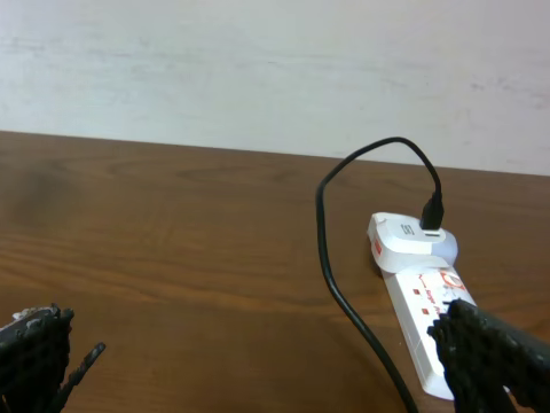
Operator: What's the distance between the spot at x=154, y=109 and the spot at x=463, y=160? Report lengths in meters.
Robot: It comes to 0.504m.
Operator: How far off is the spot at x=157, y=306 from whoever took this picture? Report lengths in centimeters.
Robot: That's 31.3cm.
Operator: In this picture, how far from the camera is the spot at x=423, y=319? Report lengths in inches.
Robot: Roughly 11.8in.
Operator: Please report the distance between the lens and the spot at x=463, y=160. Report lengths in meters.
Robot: Maybe 0.625m.
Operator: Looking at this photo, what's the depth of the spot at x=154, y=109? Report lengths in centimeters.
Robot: Maybe 57.3cm.
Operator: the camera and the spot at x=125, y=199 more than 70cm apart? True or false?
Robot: false
